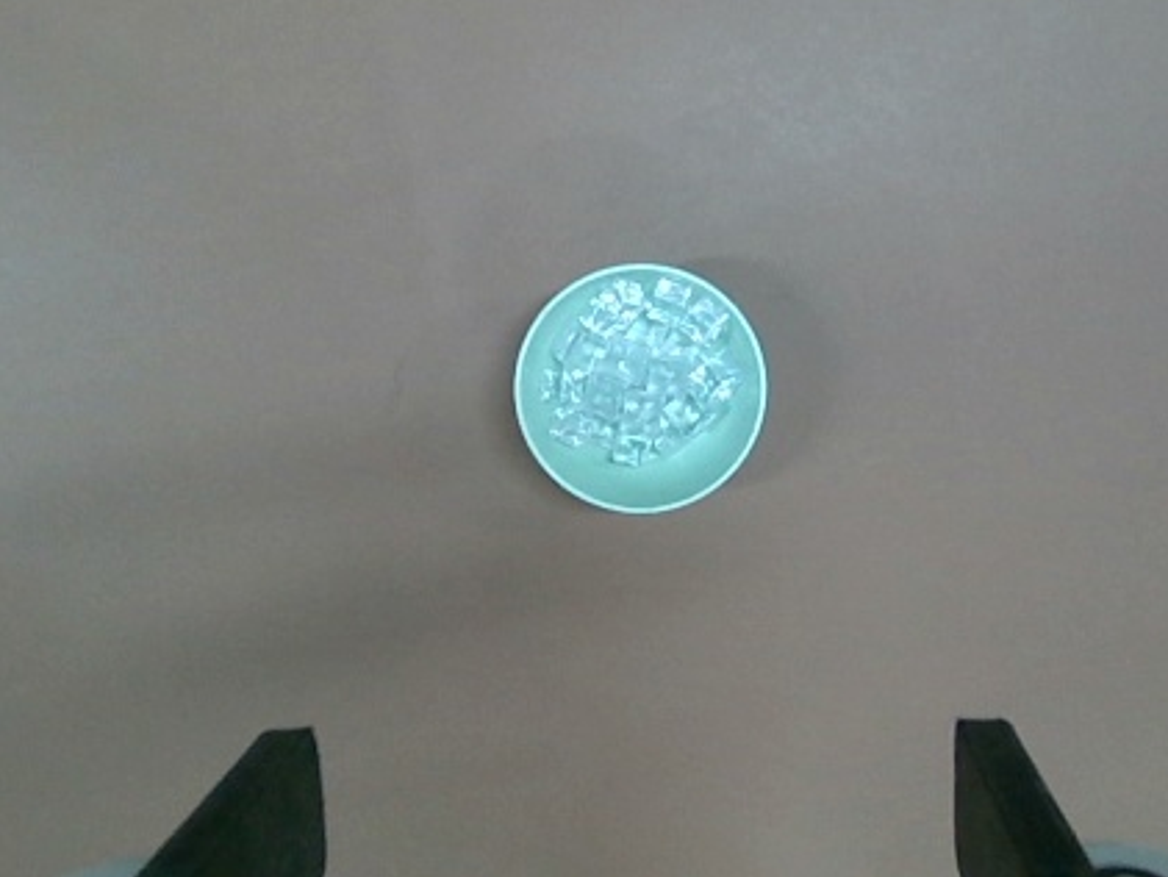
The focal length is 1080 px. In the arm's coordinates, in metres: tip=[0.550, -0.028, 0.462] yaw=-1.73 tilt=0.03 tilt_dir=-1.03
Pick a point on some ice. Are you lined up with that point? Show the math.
Ice: pixel (642, 384)
Going straight down, the gripper lands at: (664, 384)
Error right in the picture ≈ -0.013 m
Error up in the picture ≈ 0.000 m
Picture right, in the arm's axes = (cos(yaw), sin(yaw)) = (cos(-1.73), sin(-1.73)) = (-0.159, -0.987)
Picture up, in the arm's axes = (-sin(yaw), cos(yaw)) = (0.987, -0.159)
Move = error right × picture right + error up × picture up = -0.013 × (-0.159, -0.987) + 0.000 × (0.987, -0.159) = (0.002, 0.013) m
Goal = tip + move = (0.550, -0.028) + (0.002, 0.013) = (0.552, -0.015) m
Distance to move = √(0.002² + 0.013²) = 0.013 m
Lined up (within 0.02 m)? 0.013 < 0.02, so yes
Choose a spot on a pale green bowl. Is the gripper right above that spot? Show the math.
Pale green bowl: pixel (545, 456)
Going straight down, the gripper lands at: (664, 384)
Error right in the picture ≈ -0.066 m
Error up in the picture ≈ -0.036 m
Picture right, in the arm's axes = (cos(yaw), sin(yaw)) = (cos(-1.73), sin(-1.73)) = (-0.159, -0.987)
Picture up, in the arm's axes = (-sin(yaw), cos(yaw)) = (0.987, -0.159)
Move = error right × picture right + error up × picture up = -0.066 × (-0.159, -0.987) + (-0.036) × (0.987, -0.159) = (-0.025, 0.071) m
Goal = tip + move = (0.550, -0.028) + (-0.025, 0.071) = (0.525, 0.043) m
Distance to move = √((-0.025)² + 0.071²) = 0.075 m
Lined up (within 0.02 m)? 0.075 ≥ 0.02, so no
